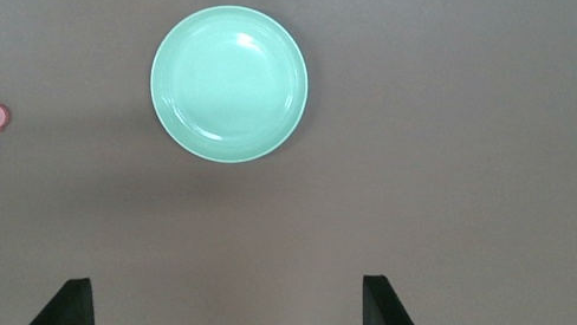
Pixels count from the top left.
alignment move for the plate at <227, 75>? Left: 2.5 cm, up: 6.6 cm
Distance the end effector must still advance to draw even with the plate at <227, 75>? 44.4 cm
